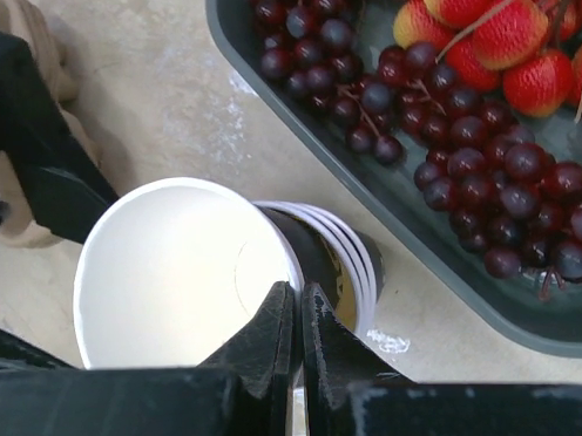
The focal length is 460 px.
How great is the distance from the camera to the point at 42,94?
0.198 meters

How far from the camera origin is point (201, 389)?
0.033 m

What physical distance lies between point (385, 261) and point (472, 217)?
0.283ft

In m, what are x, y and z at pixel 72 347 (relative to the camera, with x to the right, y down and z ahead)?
(-0.208, 0.123, 0.437)

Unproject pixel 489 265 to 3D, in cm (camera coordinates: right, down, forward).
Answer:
(11.8, 2.8, 27.0)

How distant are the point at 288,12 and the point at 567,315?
0.860 feet

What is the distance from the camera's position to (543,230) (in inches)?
9.54

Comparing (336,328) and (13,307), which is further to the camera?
(13,307)

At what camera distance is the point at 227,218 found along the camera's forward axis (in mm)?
187

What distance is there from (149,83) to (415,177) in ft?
0.838

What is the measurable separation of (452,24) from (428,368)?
0.737 feet

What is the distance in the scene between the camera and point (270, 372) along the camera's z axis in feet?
0.251

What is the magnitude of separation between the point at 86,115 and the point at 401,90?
0.965 ft

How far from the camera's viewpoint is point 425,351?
0.320 meters

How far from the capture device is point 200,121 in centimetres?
39.2

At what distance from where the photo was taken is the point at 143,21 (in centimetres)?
41.6

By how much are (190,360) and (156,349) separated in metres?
0.014

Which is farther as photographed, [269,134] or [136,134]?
[136,134]

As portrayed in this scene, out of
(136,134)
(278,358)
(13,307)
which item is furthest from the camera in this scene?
(13,307)

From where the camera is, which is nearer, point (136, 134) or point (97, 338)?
point (97, 338)

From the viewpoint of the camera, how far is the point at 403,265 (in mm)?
327

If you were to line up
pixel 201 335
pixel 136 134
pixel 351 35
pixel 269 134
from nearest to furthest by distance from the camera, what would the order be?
pixel 201 335 < pixel 351 35 < pixel 269 134 < pixel 136 134

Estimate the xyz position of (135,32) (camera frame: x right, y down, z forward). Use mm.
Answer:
(-138, -165, 419)
